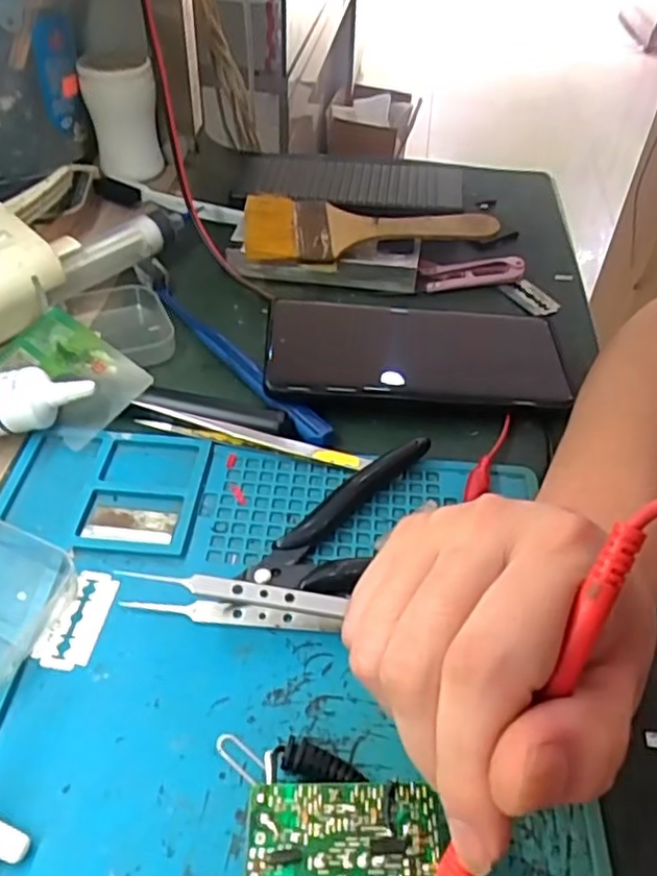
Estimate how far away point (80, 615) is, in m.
0.273
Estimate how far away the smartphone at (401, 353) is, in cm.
38.1
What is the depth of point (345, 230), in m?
0.446
